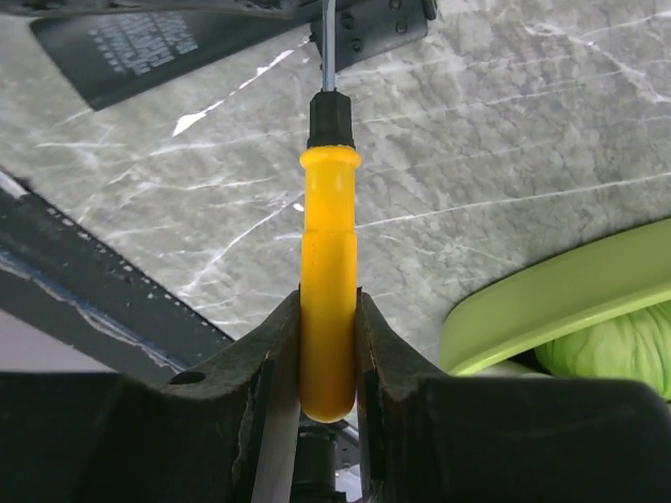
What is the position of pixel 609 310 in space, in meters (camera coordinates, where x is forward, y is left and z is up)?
(0.249, -0.166, -0.036)

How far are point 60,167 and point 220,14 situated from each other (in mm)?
148

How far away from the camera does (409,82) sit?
0.234m

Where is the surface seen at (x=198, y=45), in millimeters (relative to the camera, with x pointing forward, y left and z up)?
(204, 67, 100)

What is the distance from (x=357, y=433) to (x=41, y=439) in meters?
0.024

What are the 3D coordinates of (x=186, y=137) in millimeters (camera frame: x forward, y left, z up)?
(252, 89, 68)

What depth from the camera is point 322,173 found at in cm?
12.8

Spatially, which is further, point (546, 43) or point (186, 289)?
point (186, 289)

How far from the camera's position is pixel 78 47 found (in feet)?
0.664

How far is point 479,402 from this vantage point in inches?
1.27

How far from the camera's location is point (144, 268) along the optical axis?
1.056 feet

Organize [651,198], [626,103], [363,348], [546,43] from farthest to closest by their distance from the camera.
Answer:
[651,198], [626,103], [546,43], [363,348]

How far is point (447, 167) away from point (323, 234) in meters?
0.173

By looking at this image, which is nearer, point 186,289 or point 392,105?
point 392,105

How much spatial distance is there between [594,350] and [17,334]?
44.8 cm

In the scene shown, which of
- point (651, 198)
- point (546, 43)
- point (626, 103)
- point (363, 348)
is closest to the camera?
point (363, 348)

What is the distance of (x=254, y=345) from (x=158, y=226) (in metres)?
0.230

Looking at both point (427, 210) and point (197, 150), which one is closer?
point (197, 150)

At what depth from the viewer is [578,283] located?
281 millimetres

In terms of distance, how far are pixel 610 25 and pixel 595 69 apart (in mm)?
23

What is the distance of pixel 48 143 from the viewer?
25.2 cm

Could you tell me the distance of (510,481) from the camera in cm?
2.9

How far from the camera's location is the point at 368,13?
0.680 feet
